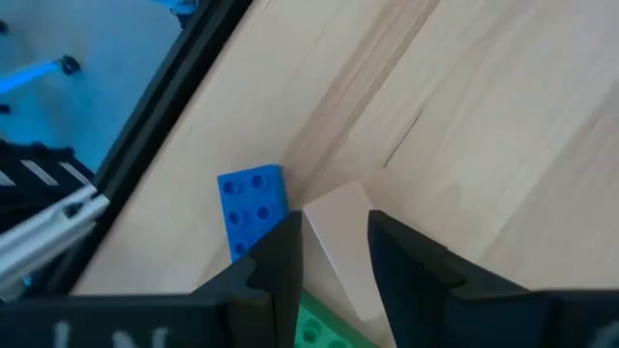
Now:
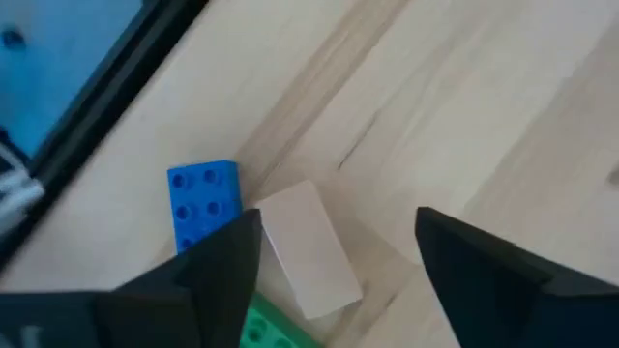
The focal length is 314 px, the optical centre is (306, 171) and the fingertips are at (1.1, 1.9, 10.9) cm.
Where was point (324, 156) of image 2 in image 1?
[369, 155]
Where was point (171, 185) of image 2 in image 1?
[222, 191]
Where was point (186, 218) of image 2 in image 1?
[238, 223]
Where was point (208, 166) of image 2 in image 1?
[256, 172]
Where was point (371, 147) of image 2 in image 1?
[416, 144]
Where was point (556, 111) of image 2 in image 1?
out of view
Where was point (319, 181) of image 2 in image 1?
[366, 180]
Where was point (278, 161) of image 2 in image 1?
[323, 163]
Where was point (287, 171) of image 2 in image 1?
[333, 172]
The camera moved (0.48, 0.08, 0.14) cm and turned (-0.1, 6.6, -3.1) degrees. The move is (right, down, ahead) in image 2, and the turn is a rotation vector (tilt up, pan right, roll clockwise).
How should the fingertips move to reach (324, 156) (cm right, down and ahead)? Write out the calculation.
In image 1: (369, 155)
Lens distortion: small
Without the rotation = (369, 155) rotated by (0.1, -6.6, 3.1) degrees = (333, 157)
Shift in x = 333 - 324 = 9 px, too small to triangulate
Estimated depth ~ 17.3 cm
Right of the camera = (x - centre x) * depth / focal length = (324 - 306) * 17.3 / 314 = 1.0 cm
Down from the camera = (y - centre y) * depth / focal length = (156 - 171) * 17.3 / 314 = -0.8 cm
From the fingertips = (right, down, depth) - fingertips = (1.0, -0.8, 17.3) - (1.1, 1.9, 10.9) = (-0.1, -2.7, 6.4) cm
If I closed now, would that point be between the fingertips? no
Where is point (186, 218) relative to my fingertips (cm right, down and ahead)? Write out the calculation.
In image 1: (238, 223)
Lens distortion: small, but there's too little parallax to triangulate reliably
Estimated depth ~ 15.3 cm
Right of the camera = (x - centre x) * depth / focal length = (186 - 306) * 15.3 / 314 = -5.8 cm
Down from the camera = (y - centre y) * depth / focal length = (218 - 171) * 15.3 / 314 = 2.3 cm
From the fingertips = (right, down, depth) - fingertips = (-5.8, 2.3, 15.3) - (1.1, 1.9, 10.9) = (-6.9, 0.4, 4.4) cm
If I closed now, would that point be between the fingertips? no
